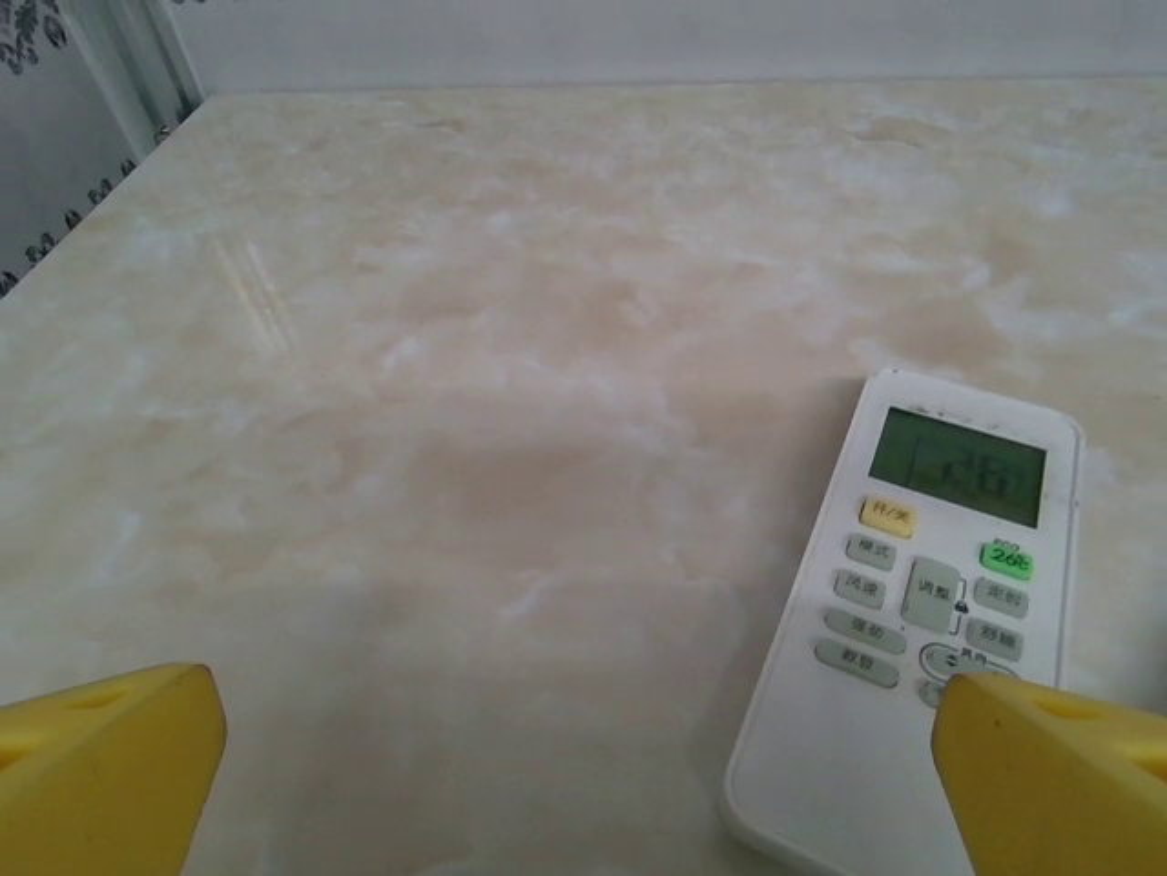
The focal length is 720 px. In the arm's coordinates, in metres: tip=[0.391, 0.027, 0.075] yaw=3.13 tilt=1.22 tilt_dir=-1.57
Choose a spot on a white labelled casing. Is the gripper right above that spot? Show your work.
White labelled casing: pixel (832, 789)
Where the gripper would land: (585, 845)
Gap right in the image ≈ 0.045 m
Gap up in the image ≈ 0.006 m
Image right, in the arm's axes = (cos(yaw), sin(yaw)) = (cos(3.13), sin(3.13)) = (-1.000, 0.012)
Image up, in the arm's axes = (-sin(yaw), cos(yaw)) = (-0.012, -1.000)
Move = gap right × image right + gap up × image up = 0.045 × (-1.000, 0.012) + 0.006 × (-0.012, -1.000) = (-0.045, -0.005) m
Goal = tip + move = (0.391, 0.027) + (-0.045, -0.005) = (0.346, 0.022) m
Distance to move = √((-0.045)² + (-0.005)²) = 0.045 m
Lined up (within 0.02 m)? 0.045 ≥ 0.02, so no
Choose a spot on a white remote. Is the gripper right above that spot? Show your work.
White remote: pixel (938, 561)
Where the gripper would land: (585, 845)
Gap right in the image ≈ 0.078 m
Gap up in the image ≈ 0.052 m
Image right, in the arm's axes = (cos(yaw), sin(yaw)) = (cos(3.13), sin(3.13)) = (-1.000, 0.012)
Image up, in the arm's axes = (-sin(yaw), cos(yaw)) = (-0.012, -1.000)
Move = gap right × image right + gap up × image up = 0.078 × (-1.000, 0.012) + 0.052 × (-0.012, -1.000) = (-0.079, -0.051) m
Goal = tip + move = (0.391, 0.027) + (-0.079, -0.051) = (0.312, -0.024) m
Distance to move = √((-0.079)² + (-0.051)²) = 0.094 m
Lined up (within 0.02 m)? 0.094 ≥ 0.02, so no
